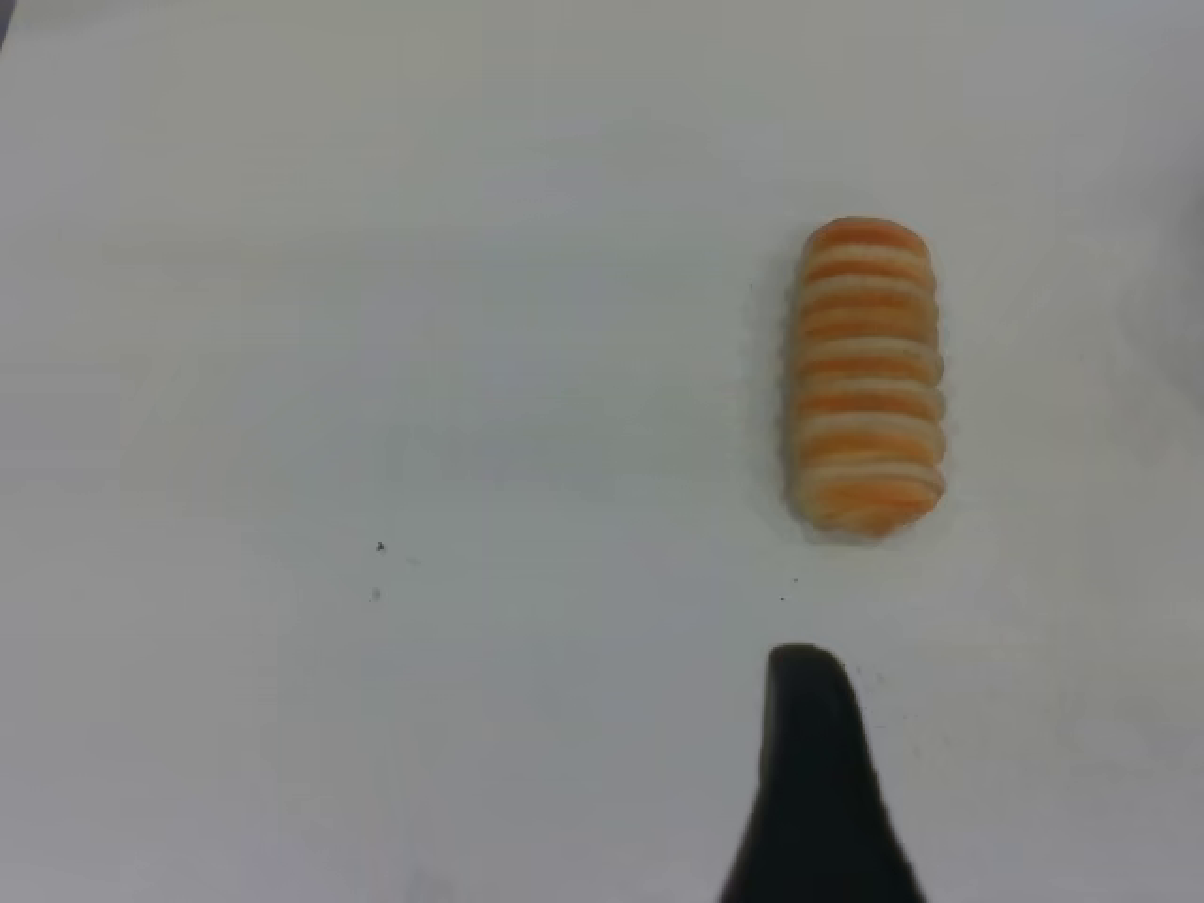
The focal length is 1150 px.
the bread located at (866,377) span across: 6.4 cm.
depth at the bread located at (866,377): 47.2 cm.
